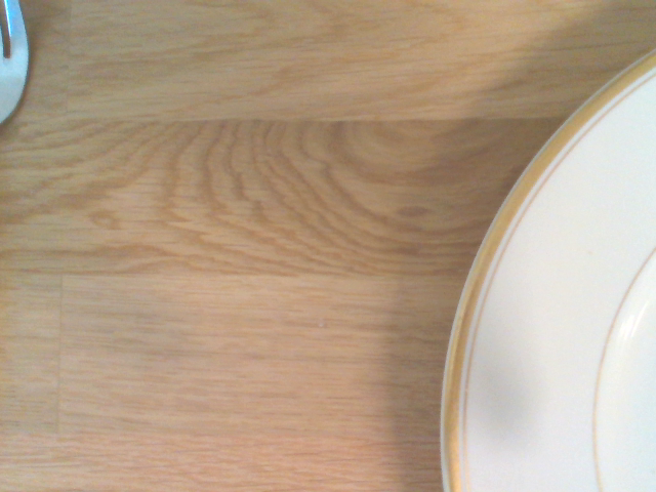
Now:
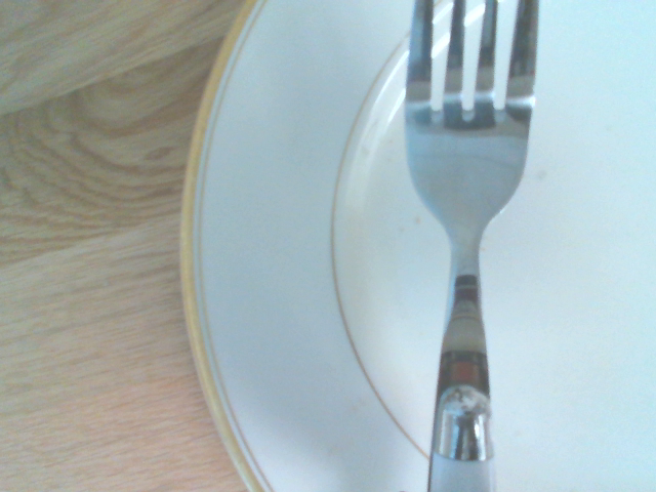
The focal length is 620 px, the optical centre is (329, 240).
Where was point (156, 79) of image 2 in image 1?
[430, 137]
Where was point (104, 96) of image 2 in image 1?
[370, 137]
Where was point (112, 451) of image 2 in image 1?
out of view
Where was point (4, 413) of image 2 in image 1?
[168, 431]
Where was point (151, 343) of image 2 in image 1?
[353, 398]
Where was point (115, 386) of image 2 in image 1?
[302, 433]
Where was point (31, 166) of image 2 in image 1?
[272, 183]
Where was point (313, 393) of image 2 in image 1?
out of view
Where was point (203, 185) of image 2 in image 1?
[496, 268]
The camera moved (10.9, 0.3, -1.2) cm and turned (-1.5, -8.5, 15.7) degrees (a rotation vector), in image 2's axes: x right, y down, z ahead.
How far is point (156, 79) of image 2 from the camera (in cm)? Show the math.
Same point in image 1: (430, 137)
Lens distortion: small
With the camera's turn undone = (430, 137) rotated by (1.5, 8.5, -15.7) degrees = (491, 80)
Disparity in x = 491 - 156 = 335 px
Pixels from centre = 491 - 329 = 162 px
Depth = (focal length × move right - pixels from centre × move ahead) / disparity = (620 × 10.9 - 162 × (-1.2)) / 335 = (6758 - (-194.4)) / 335 = 6952.4 / 335 = 20.8 cm
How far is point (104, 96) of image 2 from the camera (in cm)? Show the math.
Same point in image 1: (370, 137)
Lens distortion: small
With the camera's turn undone = (370, 137) rotated by (1.5, 8.5, -15.7) degrees = (431, 98)
Disparity in x = 431 - 104 = 327 px
Pixels from centre = 431 - 329 = 102 px
Depth = (focal length × move right - pixels from centre × move ahead) / disparity = (620 × 10.9 - 102 × (-1.2)) / 327 = (6758 - (-122.4)) / 327 = 6880.4 / 327 = 21.0 cm
